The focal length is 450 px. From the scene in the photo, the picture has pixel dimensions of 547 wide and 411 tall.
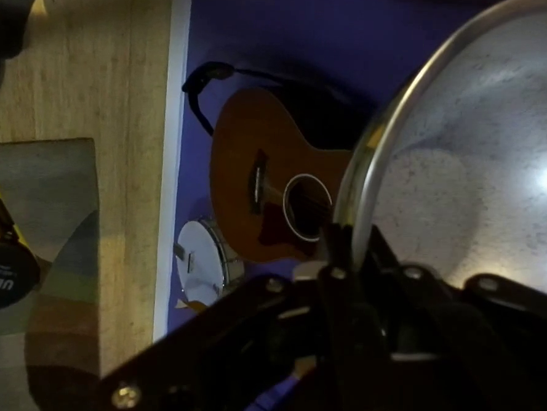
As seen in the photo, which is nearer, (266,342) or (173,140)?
(266,342)

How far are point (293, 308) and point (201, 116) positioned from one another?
42.37 inches

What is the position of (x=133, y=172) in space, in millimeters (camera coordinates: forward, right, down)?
(1517, -472, -110)

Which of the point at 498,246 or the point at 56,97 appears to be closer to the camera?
the point at 498,246

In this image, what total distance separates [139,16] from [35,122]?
436 mm

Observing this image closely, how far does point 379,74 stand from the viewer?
84.7 centimetres

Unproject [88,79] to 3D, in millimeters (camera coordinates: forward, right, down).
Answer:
(1330, -548, -374)

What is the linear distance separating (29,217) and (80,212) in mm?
150

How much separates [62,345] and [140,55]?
3.392 feet

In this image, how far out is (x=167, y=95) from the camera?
148.7 centimetres

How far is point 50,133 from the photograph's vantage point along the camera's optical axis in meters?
1.318

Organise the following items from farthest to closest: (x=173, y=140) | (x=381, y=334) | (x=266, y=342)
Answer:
(x=173, y=140) → (x=266, y=342) → (x=381, y=334)

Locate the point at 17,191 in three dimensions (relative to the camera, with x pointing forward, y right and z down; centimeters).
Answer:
(130.3, -74.4, -3.9)

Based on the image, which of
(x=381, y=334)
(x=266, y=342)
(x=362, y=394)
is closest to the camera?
(x=362, y=394)

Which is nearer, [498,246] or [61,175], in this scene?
[498,246]

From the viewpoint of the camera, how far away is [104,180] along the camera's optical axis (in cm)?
146.7

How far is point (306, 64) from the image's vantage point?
3.250ft

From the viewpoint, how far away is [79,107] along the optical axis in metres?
1.342

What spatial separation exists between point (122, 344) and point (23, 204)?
2.306ft

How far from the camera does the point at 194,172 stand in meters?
1.452

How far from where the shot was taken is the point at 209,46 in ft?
4.200

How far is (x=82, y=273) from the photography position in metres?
1.526

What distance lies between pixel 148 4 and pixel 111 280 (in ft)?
3.055
